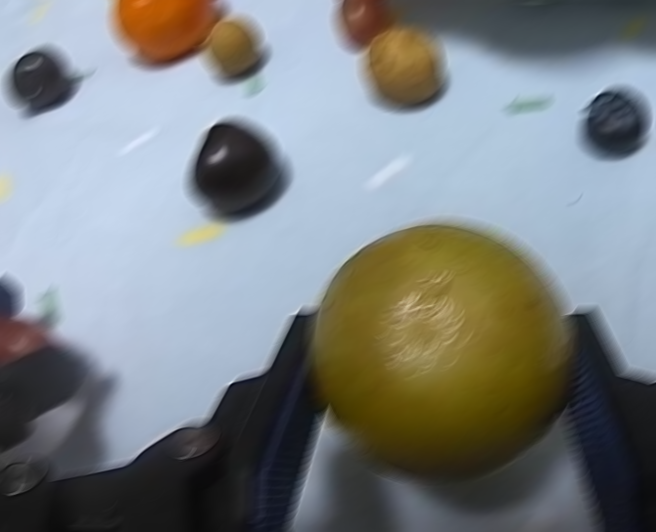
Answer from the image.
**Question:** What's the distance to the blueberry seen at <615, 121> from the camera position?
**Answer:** ~166mm

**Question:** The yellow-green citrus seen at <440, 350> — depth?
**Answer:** ~88mm

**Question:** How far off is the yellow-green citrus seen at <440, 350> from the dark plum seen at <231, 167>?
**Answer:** ~111mm

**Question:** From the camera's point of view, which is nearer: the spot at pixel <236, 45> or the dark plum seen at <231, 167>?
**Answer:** the dark plum seen at <231, 167>

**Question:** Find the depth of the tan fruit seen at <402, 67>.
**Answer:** ~188mm

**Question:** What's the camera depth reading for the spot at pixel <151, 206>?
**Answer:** ~202mm

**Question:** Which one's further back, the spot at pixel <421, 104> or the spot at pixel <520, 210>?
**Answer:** the spot at pixel <421, 104>

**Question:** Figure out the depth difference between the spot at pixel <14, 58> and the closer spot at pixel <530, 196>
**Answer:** ~91mm

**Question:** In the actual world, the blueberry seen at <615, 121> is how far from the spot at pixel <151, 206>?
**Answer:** ~156mm

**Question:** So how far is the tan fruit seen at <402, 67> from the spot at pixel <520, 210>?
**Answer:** ~61mm

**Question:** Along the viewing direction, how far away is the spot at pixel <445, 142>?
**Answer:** ~191mm

